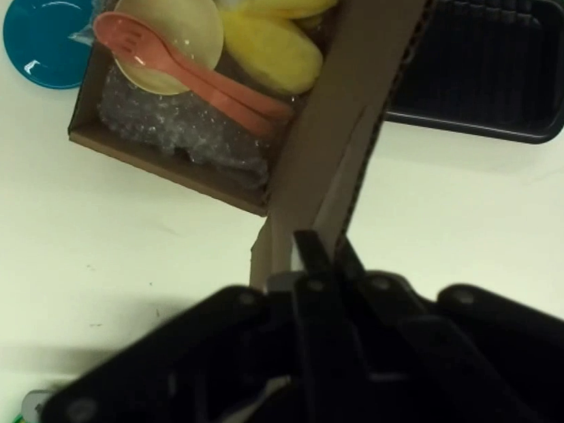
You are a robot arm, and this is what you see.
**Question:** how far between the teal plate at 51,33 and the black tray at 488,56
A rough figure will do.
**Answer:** 42 centimetres

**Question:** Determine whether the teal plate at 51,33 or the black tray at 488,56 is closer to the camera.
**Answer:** the teal plate

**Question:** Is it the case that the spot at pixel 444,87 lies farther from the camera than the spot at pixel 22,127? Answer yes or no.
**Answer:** yes

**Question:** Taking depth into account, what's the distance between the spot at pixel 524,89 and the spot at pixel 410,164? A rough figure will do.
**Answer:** 13 centimetres

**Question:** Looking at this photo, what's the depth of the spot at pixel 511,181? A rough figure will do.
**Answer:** 53 centimetres

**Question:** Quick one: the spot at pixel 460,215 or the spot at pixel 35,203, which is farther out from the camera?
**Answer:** the spot at pixel 460,215

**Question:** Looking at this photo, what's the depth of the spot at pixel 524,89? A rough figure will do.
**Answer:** 52 centimetres

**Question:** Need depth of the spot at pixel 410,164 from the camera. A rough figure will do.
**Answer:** 51 centimetres

